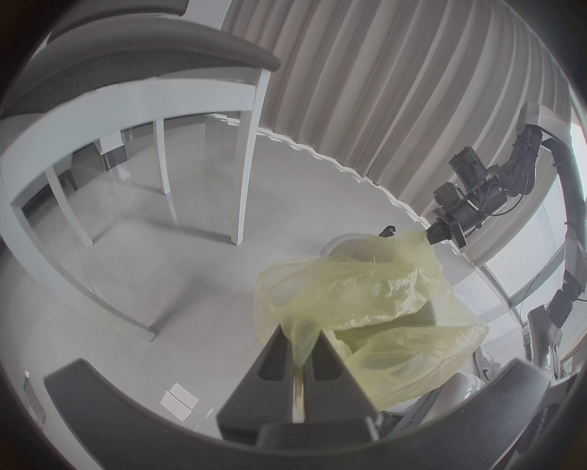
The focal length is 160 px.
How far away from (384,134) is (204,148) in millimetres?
1226

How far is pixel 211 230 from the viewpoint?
46.0 centimetres

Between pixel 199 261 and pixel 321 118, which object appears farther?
pixel 321 118

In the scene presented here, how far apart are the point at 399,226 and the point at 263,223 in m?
0.85

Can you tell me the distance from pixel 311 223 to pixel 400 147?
1.01 metres

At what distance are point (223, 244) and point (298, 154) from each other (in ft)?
3.27

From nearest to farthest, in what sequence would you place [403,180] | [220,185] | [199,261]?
[199,261] → [220,185] → [403,180]

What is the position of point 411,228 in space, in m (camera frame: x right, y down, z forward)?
(0.839, -0.061, 0.981)

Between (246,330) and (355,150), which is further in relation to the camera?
(355,150)

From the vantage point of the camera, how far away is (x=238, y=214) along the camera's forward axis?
14.73 inches

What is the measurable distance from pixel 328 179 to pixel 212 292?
917 millimetres

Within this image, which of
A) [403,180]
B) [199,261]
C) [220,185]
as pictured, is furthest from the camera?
[403,180]

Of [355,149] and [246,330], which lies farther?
[355,149]

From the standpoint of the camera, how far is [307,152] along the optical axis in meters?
1.24

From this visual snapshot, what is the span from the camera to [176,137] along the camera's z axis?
840 mm

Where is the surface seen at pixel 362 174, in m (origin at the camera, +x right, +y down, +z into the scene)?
(0.555, -0.502, 1.181)

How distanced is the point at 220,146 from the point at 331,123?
83.8cm

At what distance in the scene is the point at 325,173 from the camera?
3.428 ft

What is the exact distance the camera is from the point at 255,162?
84.7cm

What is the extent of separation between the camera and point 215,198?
560 millimetres

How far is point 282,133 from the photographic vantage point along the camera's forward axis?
130.1 centimetres

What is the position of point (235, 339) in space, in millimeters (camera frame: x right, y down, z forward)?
(-128, 222, 295)

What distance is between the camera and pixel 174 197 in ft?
1.62
